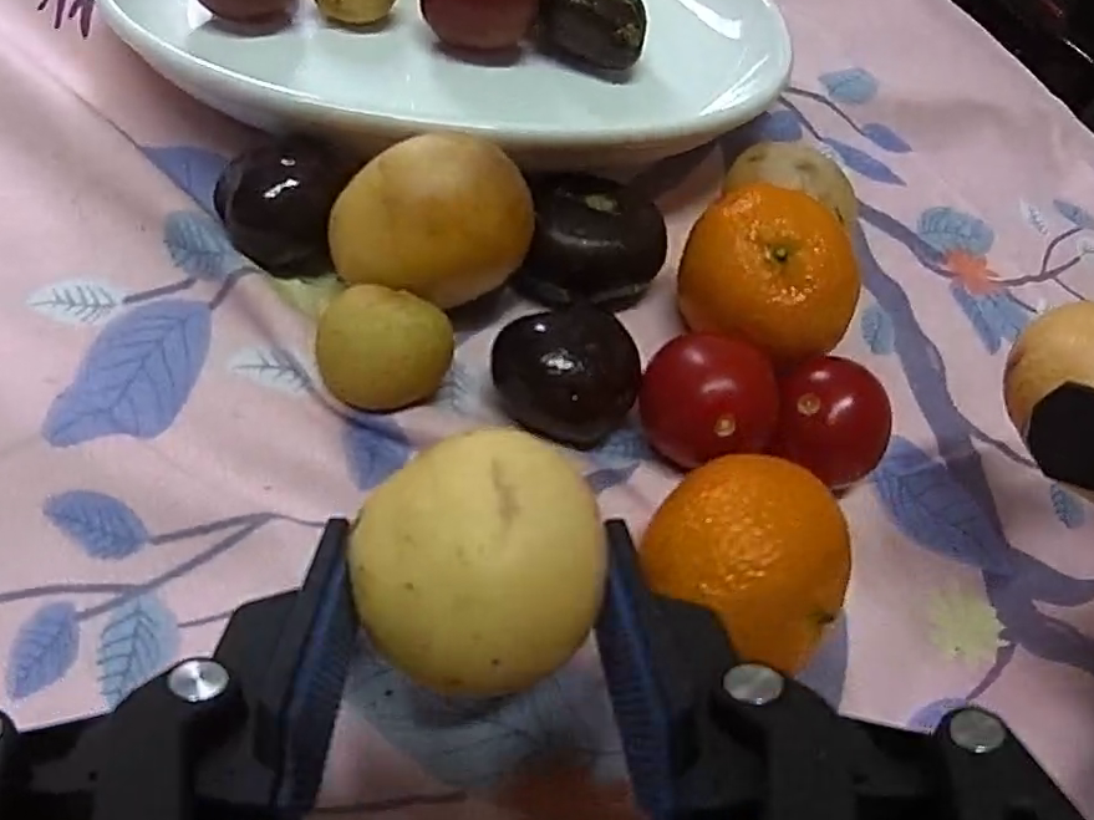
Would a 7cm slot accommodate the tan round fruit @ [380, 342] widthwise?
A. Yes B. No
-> A.
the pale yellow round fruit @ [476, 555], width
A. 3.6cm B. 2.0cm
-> A.
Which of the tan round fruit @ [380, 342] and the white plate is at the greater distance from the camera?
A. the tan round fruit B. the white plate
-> B.
